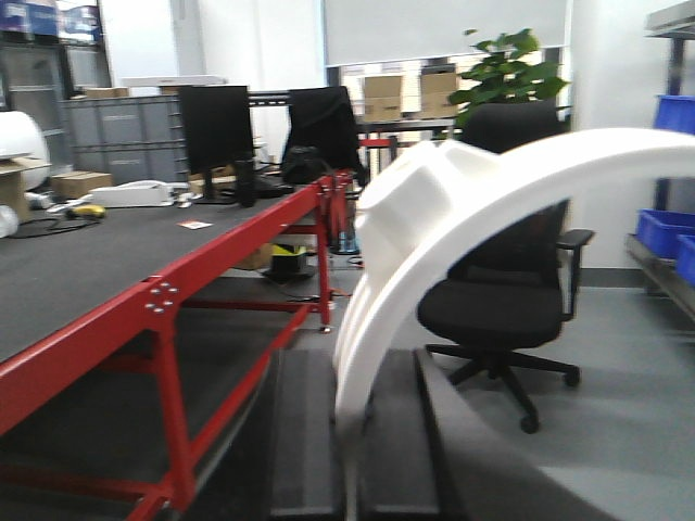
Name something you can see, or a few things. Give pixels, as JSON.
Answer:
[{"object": "plant", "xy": [505, 64]}]

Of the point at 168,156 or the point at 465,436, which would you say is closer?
the point at 465,436

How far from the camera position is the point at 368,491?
7.5cm

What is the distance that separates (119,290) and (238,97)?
129.6cm

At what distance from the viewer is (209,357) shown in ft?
8.303

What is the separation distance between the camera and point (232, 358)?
250.5cm

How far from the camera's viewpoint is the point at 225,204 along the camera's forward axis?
218.3 centimetres

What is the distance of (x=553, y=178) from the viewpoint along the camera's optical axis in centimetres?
8.4

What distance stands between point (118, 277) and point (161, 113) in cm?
147.4

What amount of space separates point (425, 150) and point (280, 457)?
0.193 feet

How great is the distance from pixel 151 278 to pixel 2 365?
43.3 centimetres

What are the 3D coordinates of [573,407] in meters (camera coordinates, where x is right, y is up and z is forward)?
(0.821, -0.601, 1.972)

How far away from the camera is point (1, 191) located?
77.38 inches

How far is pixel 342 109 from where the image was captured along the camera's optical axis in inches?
107.11

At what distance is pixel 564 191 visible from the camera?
0.278 ft

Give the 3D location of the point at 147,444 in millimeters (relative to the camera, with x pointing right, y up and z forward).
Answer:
(-706, -710, 1902)

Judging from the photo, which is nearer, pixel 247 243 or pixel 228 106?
pixel 247 243
